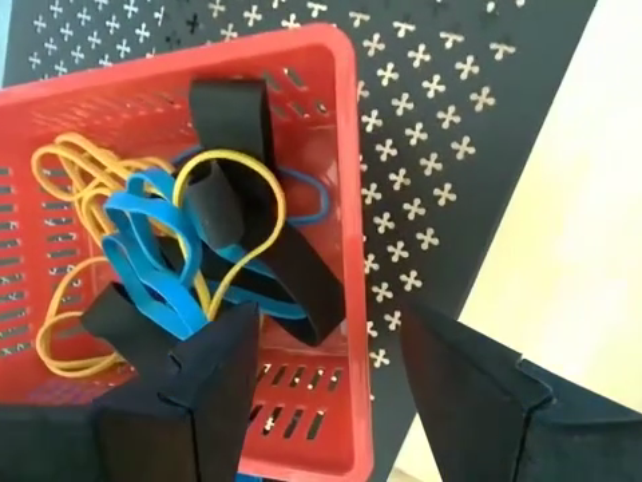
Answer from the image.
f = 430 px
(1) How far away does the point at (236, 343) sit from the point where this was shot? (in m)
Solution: 0.078 m.
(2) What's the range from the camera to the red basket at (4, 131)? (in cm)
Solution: 14.6 cm.
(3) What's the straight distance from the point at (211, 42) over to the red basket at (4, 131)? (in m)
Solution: 0.082 m.
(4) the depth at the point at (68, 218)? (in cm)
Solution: 17.8 cm.
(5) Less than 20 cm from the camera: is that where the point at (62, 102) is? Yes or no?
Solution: Yes.
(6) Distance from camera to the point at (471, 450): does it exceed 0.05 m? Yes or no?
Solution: Yes.
